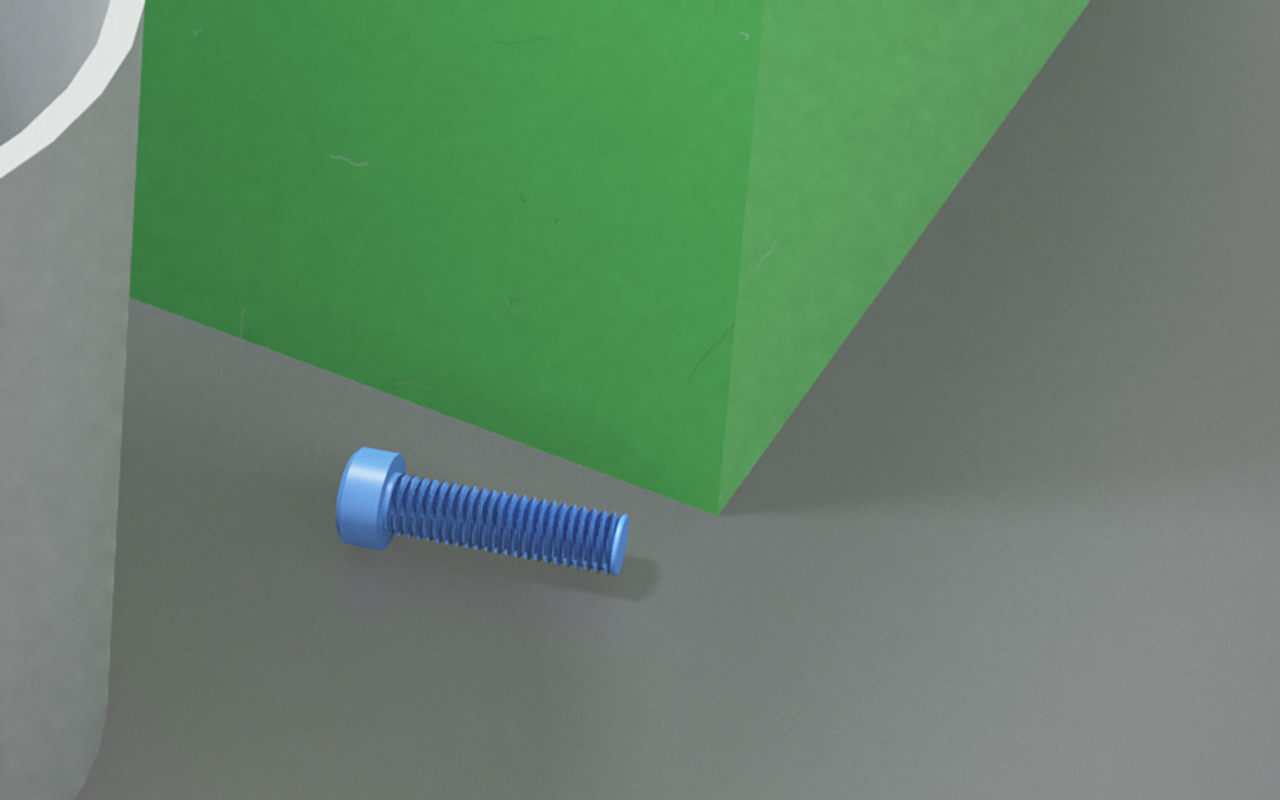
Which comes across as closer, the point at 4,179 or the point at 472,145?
the point at 4,179

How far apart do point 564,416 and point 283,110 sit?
54mm

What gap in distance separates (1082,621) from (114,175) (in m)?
0.136

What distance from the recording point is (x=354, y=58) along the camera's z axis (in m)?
0.263

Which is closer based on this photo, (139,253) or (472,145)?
(472,145)

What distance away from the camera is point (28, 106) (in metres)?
0.224

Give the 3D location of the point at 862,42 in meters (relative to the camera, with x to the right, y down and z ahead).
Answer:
(0.028, -0.045, 0.269)

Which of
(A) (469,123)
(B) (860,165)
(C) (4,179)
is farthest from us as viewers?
(B) (860,165)

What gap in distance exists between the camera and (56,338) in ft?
0.616

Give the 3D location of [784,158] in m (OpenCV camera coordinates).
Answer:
(0.017, -0.029, 0.255)

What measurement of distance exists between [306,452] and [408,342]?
0.066 ft

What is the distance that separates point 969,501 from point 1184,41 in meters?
0.135

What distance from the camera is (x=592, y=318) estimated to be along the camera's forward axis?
0.884 feet

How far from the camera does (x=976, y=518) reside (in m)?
0.281

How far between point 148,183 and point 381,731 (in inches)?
3.55

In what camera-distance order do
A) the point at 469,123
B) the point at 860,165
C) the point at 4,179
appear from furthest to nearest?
1. the point at 860,165
2. the point at 469,123
3. the point at 4,179

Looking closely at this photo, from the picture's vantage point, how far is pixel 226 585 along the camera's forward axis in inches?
10.44

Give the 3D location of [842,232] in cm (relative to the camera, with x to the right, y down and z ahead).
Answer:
(2.7, -2.3, 28.9)

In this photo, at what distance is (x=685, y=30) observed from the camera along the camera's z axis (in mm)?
238

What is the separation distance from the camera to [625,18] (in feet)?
0.790

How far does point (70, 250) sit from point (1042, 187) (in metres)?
0.196

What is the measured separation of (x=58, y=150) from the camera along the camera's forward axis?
0.573ft
